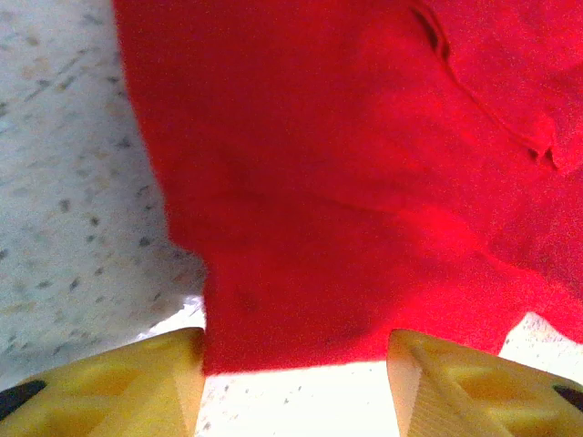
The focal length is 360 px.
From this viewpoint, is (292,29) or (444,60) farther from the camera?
(444,60)

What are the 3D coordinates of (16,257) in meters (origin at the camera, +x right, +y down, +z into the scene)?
(-0.063, 0.009, 0.080)

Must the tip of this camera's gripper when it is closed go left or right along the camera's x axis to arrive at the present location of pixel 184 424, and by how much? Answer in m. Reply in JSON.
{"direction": "left", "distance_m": 0.025}

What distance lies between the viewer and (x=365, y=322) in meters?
0.12

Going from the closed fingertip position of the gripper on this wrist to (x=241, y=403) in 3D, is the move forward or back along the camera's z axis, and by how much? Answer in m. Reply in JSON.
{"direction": "forward", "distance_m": 0.031}

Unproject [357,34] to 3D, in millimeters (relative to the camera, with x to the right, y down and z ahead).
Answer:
(19, -52, 99)

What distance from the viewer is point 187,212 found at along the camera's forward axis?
0.303ft

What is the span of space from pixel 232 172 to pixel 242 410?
0.281ft

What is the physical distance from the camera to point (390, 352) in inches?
3.56

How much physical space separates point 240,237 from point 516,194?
0.13 m

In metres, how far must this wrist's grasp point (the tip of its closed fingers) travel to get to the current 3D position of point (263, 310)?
0.01

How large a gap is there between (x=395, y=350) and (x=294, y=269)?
1.42 inches

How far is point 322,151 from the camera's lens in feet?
0.34

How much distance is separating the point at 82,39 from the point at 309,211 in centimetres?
6.9

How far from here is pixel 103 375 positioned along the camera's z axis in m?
0.07

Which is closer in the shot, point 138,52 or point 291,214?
point 138,52

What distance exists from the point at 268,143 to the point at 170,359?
0.06 m

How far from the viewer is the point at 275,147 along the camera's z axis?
98mm

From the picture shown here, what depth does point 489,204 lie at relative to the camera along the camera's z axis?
0.481ft

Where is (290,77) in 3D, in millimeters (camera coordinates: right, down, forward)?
(0, -38, 95)

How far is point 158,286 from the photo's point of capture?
0.10 metres

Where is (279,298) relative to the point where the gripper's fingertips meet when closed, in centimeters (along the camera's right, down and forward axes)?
(-0.5, -1.1, 1.1)

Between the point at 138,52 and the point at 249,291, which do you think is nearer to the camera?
the point at 138,52

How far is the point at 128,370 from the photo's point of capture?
0.07 metres

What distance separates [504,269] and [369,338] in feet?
0.26
